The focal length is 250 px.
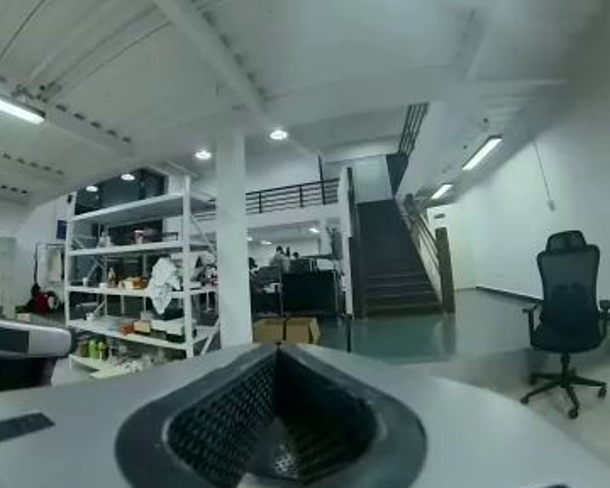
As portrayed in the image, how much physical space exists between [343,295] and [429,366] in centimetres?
235.9

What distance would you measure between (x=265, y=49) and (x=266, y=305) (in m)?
3.991

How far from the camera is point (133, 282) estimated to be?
214.3cm

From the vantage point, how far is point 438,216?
230.59 inches

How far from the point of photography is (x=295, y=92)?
2.327m

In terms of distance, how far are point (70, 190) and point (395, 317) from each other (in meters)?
5.930

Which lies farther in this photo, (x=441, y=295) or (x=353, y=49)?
(x=441, y=295)

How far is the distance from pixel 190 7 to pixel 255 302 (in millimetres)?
4457

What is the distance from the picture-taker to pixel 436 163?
4324 mm

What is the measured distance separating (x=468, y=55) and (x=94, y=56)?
314.8cm

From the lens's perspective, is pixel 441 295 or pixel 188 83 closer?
pixel 188 83

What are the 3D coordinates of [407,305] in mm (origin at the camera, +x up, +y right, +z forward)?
(-1018, 1673, 4060)

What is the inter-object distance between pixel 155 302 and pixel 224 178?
1.356m

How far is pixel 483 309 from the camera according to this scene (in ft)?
11.452

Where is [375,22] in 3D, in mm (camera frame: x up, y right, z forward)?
(1647, 575, 1515)

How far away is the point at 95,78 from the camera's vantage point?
62.03 inches

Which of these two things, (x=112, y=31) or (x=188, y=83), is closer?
(x=112, y=31)

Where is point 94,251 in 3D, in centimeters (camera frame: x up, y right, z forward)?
(-12.6, -225.4, 223.7)

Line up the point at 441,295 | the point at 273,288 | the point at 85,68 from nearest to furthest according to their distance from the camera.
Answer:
the point at 85,68, the point at 441,295, the point at 273,288

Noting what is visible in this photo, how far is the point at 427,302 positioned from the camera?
13.251 feet

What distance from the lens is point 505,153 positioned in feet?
11.082

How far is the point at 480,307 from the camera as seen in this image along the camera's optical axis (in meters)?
3.644

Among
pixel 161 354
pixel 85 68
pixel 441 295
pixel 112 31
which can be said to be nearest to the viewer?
pixel 112 31
